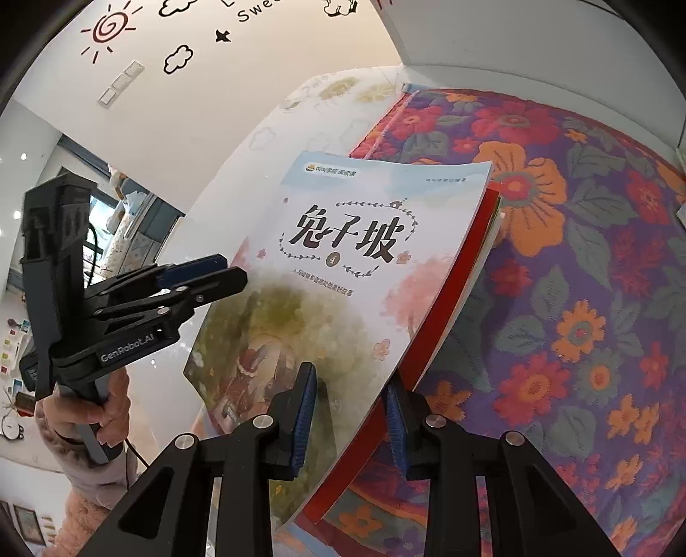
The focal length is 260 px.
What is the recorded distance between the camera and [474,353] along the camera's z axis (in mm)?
153

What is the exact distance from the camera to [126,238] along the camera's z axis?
1.041m

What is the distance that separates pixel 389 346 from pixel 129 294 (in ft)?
0.659

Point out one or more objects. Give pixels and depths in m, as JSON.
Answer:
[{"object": "red book", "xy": [454, 282], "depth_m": 0.126}]

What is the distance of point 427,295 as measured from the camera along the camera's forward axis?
4.75 inches

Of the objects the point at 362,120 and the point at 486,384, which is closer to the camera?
the point at 486,384

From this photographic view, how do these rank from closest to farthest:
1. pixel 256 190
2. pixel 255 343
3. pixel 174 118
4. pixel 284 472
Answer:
pixel 284 472
pixel 255 343
pixel 256 190
pixel 174 118

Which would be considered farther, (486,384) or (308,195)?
(308,195)

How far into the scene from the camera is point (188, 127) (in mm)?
876

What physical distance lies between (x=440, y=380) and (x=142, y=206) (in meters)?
1.572

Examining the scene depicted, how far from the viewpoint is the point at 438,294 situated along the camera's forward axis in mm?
120

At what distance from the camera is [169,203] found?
1026 mm

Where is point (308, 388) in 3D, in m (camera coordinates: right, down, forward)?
(-0.015, 0.035, 0.103)

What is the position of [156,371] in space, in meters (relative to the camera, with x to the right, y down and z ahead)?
(-0.317, 0.115, 0.351)

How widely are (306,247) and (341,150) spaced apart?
0.642 ft

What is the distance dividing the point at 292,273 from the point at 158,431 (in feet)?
1.209

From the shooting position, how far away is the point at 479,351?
0.152 metres

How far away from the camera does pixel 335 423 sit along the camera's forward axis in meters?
0.119
